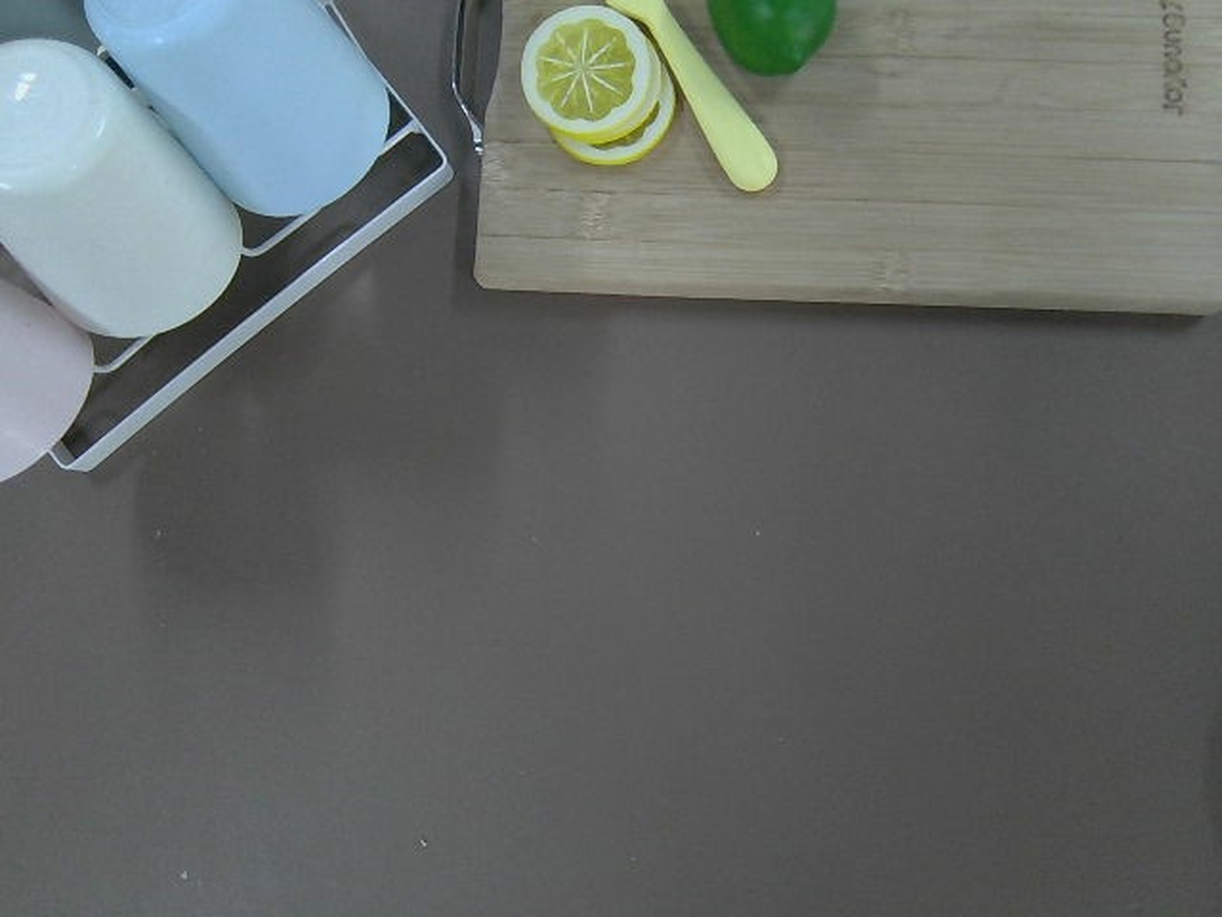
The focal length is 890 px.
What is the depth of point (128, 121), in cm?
27.8
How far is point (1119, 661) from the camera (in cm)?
38.0
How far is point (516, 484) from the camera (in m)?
0.404
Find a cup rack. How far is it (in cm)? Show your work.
Pixel: (291, 256)
Edge pixels: (52, 456), (421, 126)
Apparent size = sqrt((421 - 52)^2 + (456 - 126)^2) = 495 px
Physical size: about 23.2 cm
Depth = focal length * physical size / apparent size = 890 * 23.2 / 495 = 41.7 cm
